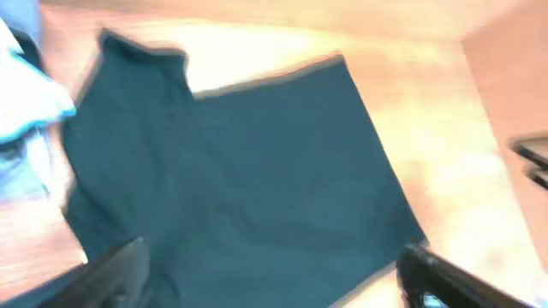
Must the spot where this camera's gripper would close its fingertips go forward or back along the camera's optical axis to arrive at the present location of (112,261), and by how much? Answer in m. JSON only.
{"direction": "back", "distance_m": 0.021}

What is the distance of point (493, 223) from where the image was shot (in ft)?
2.501

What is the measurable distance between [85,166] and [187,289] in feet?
0.768

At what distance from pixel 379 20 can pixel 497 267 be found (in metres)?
0.708

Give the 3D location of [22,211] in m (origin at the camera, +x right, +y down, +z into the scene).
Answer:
(-0.328, 0.074, 0.358)

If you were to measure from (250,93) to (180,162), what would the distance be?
190 millimetres

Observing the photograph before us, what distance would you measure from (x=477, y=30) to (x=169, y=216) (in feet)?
3.219

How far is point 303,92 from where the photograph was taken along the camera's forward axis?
1.954ft

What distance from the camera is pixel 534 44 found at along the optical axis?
771mm

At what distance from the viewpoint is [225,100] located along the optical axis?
0.516 m

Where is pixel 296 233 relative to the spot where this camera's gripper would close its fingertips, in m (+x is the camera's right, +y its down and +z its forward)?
(0.040, 0.110, 0.415)

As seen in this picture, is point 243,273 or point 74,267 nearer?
point 74,267

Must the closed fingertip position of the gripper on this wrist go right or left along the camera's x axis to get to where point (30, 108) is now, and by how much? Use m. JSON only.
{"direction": "left", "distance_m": 0.265}

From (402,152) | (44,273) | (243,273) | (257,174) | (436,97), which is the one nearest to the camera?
(44,273)

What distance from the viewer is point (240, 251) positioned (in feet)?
1.511

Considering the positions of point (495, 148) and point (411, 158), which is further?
point (495, 148)

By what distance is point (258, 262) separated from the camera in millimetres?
468

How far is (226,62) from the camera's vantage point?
53.6 cm

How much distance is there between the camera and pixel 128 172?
419 mm

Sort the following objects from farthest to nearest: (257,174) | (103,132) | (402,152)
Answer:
(402,152)
(257,174)
(103,132)

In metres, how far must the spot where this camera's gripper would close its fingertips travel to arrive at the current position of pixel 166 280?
0.380

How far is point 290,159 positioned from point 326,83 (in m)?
0.210

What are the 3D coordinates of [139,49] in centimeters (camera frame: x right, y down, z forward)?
(-23.2, -18.0, 47.1)

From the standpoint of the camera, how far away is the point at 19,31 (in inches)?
12.49

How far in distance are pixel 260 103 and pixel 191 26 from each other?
19.4cm

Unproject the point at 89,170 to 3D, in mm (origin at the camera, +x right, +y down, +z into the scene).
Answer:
(-268, 23, 398)

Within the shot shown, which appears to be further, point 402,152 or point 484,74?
point 484,74
